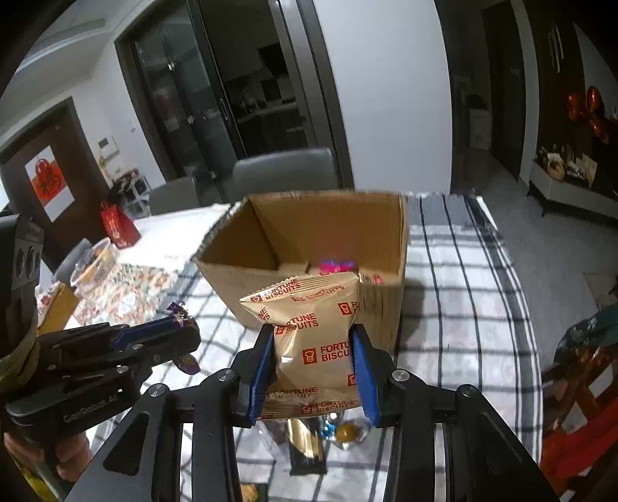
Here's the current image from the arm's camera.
Question: Distance of pixel (x=328, y=428) from the lens in inches?
Answer: 8.8 inches

Question: Which of the two, pixel (x=338, y=261) or pixel (x=266, y=117), is further from the camera?
Answer: pixel (x=266, y=117)

Question: Okay, pixel (x=438, y=178) versus pixel (x=423, y=210): which one's closer to the camera?
Answer: pixel (x=423, y=210)

Question: What's the distance to pixel (x=300, y=246) from the camera position in inches?
Answer: 15.5 inches

Question: Camera distance of pixel (x=395, y=117) in inches?
Answer: 39.8 inches

Question: Determine the distance from pixel (x=395, y=117) to pixel (x=300, y=246). In inches, please.
Answer: 41.9 inches

